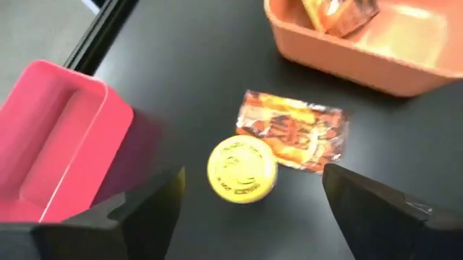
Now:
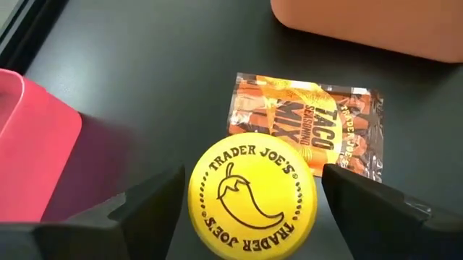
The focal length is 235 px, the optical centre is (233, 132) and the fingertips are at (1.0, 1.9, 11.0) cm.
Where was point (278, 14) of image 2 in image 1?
[279, 50]
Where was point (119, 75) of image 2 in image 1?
[161, 80]
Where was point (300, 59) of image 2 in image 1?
[294, 82]
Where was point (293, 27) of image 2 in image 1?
[292, 60]
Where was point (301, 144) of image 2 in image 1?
[285, 145]
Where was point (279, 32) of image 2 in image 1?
[281, 61]
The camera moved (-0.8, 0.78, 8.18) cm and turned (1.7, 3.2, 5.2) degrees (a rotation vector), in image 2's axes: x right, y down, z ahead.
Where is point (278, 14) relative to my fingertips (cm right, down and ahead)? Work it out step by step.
Match in image 1: (279, 50)
Lens distortion: small
Corrected for the turn = (279, 50) rotated by (-1.7, -3.2, -5.2) degrees = (258, 55)
Disparity in y = 55 − 14 = 41 px
Pixels from centre = 55 − 132 = -77 px
Depth = (focal length × move down − pixels from centre × move ahead) ÷ disparity = (235 × 0.78 − (-77) × 8.18) ÷ 41 = (183.3 − (-629.86)) ÷ 41 = 813.16 ÷ 41 = 19.8 cm
Right of the camera = (x − centre x) × depth ÷ focal length = (278 − 233) × 19.8 ÷ 235 = 3.8 cm
Down from the camera = (y − centre y) × depth ÷ focal length = (14 − 132) × 19.8 ÷ 235 = -9.9 cm
From the fingertips = (right, down, depth) − fingertips = (3.8, -9.9, 19.8) − (1.0, 1.9, 11.0) = (2.8, -11.8, 8.8) cm
Between the fingers? no
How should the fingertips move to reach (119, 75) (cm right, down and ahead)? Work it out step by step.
Match in image 1: (161, 80)
Lens distortion: small
Corrected for the turn = (161, 80) rotated by (-1.7, -3.2, -5.2) degrees = (143, 94)
Disparity in x = 143 − 119 = 24 px
Pixels from centre = 143 − 233 = -90 px
Depth = (focal length × move right − pixels from centre × move ahead) ÷ disparity = (235 × (-0.8) − (-90) × 8.18) ÷ 24 = (-188 − (-736.2)) ÷ 24 = 548.2 ÷ 24 = 22.8 cm
Right of the camera = (x − centre x) × depth ÷ focal length = (119 − 233) × 22.8 ÷ 235 = -11.1 cm
Down from the camera = (y − centre y) × depth ÷ focal length = (75 − 132) × 22.8 ÷ 235 = -5.5 cm
From the fingertips = (right, down, depth) − fingertips = (-11.1, -5.5, 22.8) − (1.0, 1.9, 11.0) = (-12.1, -7.4, 11.8) cm
Between the fingers? no
